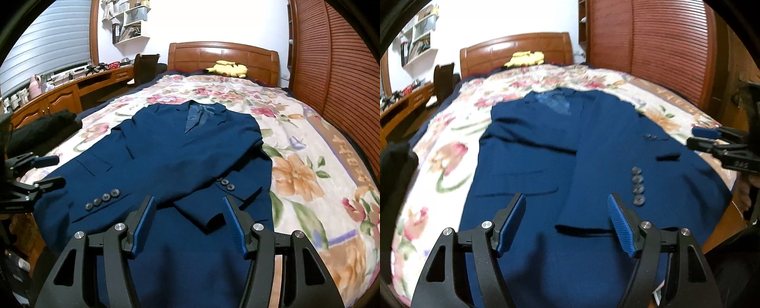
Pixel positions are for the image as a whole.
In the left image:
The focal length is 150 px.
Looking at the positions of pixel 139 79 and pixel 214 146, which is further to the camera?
pixel 139 79

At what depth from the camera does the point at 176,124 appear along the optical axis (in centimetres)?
38.5

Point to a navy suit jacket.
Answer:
[180, 154]

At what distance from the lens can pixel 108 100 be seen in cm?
72.1

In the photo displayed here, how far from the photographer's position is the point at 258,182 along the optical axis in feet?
0.65

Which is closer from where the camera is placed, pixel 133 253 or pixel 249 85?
pixel 133 253

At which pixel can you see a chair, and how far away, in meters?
(144, 69), 1.055 meters

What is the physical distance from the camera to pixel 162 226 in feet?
0.46

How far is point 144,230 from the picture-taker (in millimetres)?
80

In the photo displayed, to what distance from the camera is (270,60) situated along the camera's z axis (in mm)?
1245

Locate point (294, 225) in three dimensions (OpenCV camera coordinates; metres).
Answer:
(0.137, 0.090, 0.144)

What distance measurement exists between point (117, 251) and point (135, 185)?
0.12 meters

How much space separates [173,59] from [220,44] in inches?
22.20

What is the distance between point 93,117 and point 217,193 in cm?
57.7

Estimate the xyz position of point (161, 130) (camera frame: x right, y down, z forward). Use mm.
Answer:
(-66, -65, 341)

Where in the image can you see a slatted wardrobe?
(337, 71)

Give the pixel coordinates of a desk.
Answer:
(59, 94)

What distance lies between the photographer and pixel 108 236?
0.203ft

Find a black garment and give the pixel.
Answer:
[42,130]

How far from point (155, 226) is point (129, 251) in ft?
0.29

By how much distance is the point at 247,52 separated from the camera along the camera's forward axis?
4.151ft

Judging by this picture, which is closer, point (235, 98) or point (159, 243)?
point (159, 243)

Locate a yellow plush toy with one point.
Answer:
(228,69)
